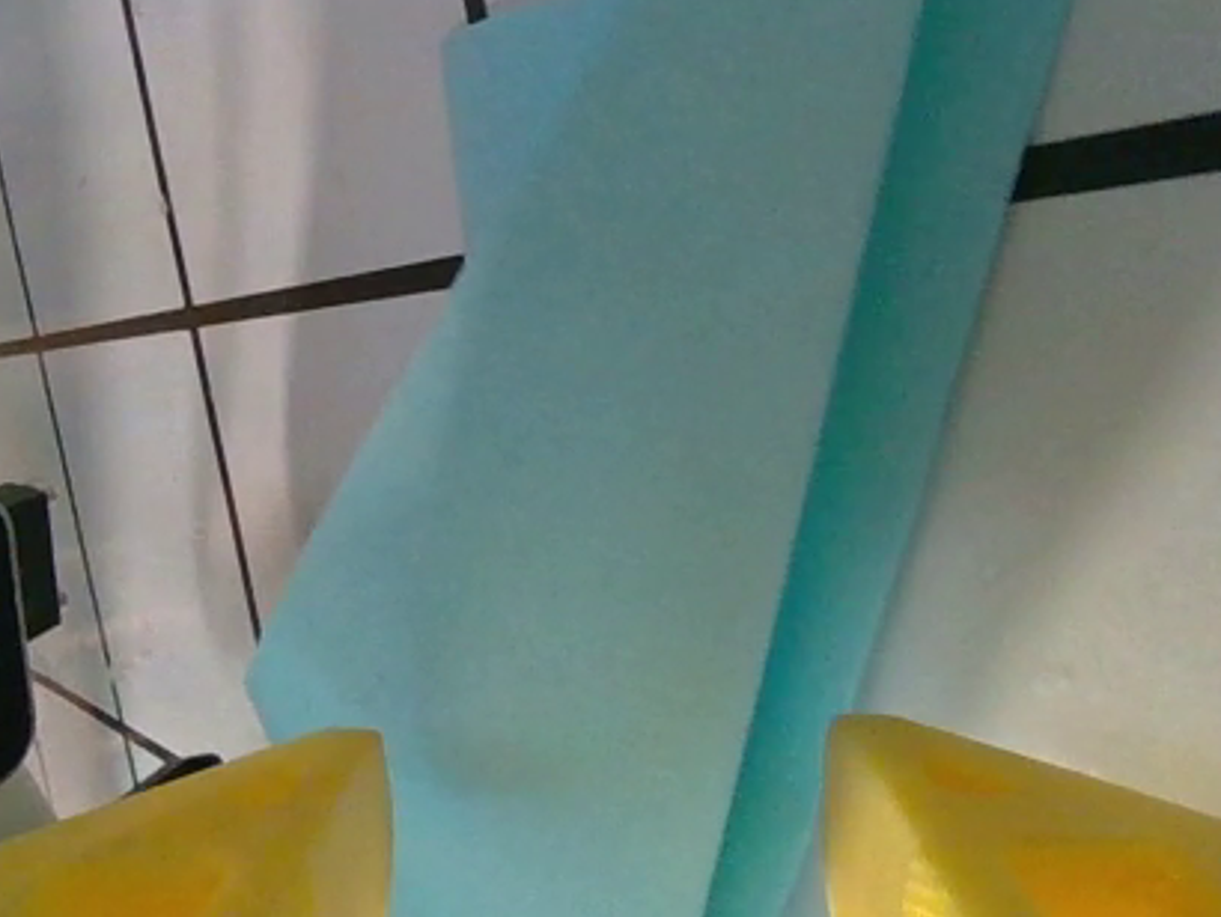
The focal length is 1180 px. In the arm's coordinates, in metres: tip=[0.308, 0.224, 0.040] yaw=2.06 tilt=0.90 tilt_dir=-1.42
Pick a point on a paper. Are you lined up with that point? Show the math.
Paper: pixel (725, 400)
Going straight down, the gripper lands at: (790, 691)
Gap right in the image ~ -0.005 m
Gap up in the image ~ 0.027 m
Image right, in the arm's axes = (cos(yaw), sin(yaw)) = (cos(2.06), sin(2.06)) = (-0.470, 0.883)
Image up, in the arm's axes = (-sin(yaw), cos(yaw)) = (-0.883, -0.470)
Move = gap right * image right + gap up * image up = -0.005 * (-0.470, 0.883) + 0.027 * (-0.883, -0.470) = (-0.021, -0.017) m
Goal = tip + move = (0.308, 0.224) + (-0.021, -0.017) = (0.287, 0.207) m
Length of the move = sqrt((-0.021)**2 + (-0.017)**2) = 0.027 m
Lined up (within 0.02 m)? 0.027 >= 0.02, so no
